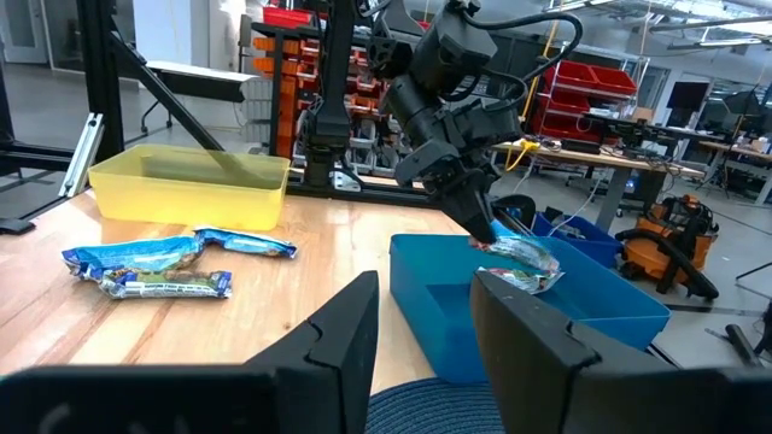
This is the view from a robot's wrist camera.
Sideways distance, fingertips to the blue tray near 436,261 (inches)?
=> 1.9 inches right
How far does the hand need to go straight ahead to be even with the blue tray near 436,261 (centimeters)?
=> 35.7 centimeters
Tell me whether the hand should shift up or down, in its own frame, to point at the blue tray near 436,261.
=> down
